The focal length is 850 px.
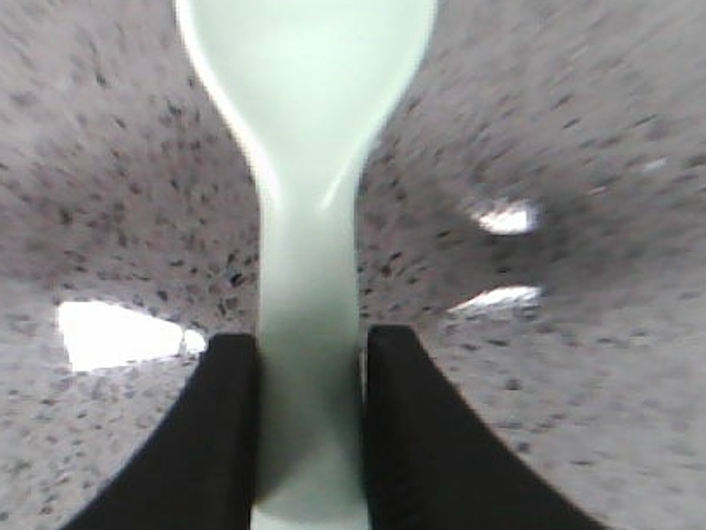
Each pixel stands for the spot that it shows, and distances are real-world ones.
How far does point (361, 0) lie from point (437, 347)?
0.238ft

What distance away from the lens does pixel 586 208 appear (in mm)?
175

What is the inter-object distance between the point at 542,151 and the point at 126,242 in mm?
85

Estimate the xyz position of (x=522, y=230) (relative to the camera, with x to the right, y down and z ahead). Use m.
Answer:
(0.034, -0.007, 0.175)

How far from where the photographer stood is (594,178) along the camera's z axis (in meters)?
0.174

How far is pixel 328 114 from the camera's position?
14.3 cm

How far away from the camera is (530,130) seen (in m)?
0.171

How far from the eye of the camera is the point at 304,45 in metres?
0.146

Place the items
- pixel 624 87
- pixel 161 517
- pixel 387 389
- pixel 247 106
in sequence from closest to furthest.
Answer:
pixel 161 517
pixel 387 389
pixel 247 106
pixel 624 87

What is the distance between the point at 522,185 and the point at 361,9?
0.050 metres

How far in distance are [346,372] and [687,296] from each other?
92 mm

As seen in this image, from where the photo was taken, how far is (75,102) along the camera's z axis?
0.164m

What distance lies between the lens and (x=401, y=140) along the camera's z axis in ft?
0.557

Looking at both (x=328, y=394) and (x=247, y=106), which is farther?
(x=247, y=106)

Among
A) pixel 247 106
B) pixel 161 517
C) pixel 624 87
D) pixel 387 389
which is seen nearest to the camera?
pixel 161 517

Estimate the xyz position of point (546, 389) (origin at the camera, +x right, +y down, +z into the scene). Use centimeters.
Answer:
(3.9, 2.5, 18.3)

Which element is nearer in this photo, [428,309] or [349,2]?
[349,2]

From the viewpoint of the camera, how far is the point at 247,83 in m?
0.145

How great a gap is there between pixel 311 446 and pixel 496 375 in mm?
77

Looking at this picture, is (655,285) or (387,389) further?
(655,285)

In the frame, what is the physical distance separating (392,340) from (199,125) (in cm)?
7.3

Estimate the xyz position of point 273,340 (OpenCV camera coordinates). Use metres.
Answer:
(-0.011, 0.010, 0.120)

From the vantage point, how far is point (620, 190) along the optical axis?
0.174 m
